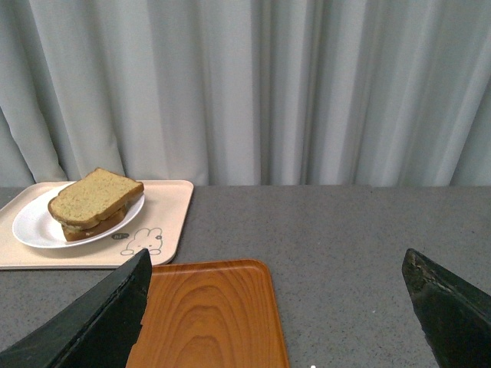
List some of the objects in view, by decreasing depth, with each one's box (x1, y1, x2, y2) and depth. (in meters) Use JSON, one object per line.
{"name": "gray curtain", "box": [0, 0, 491, 186], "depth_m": 0.643}
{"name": "beige tray", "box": [0, 180, 193, 269], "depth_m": 0.609}
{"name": "white plate", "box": [12, 183, 145, 248], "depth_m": 0.575}
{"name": "sandwich", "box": [48, 168, 144, 242], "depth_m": 0.522}
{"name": "brown wooden board", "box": [127, 260, 289, 368], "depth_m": 0.408}

